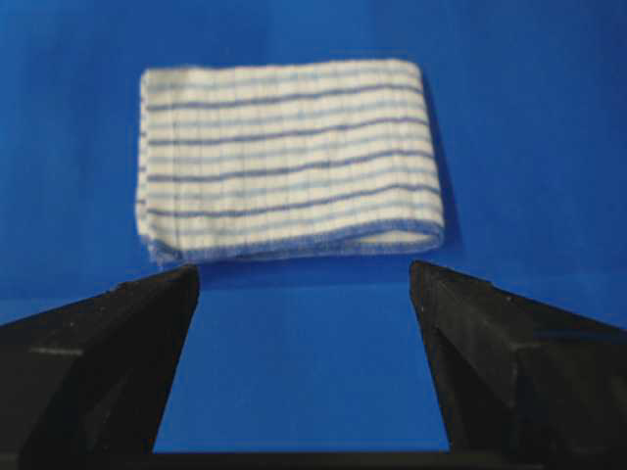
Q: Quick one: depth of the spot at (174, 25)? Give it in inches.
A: 17.6 inches.
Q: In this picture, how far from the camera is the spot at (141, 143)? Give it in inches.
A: 15.7 inches.
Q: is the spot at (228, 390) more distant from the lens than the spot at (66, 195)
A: No.
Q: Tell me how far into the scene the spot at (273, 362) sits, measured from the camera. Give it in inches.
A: 13.2 inches.
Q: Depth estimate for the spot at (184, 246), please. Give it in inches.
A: 14.1 inches.
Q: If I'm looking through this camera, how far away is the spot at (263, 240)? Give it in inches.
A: 14.3 inches.
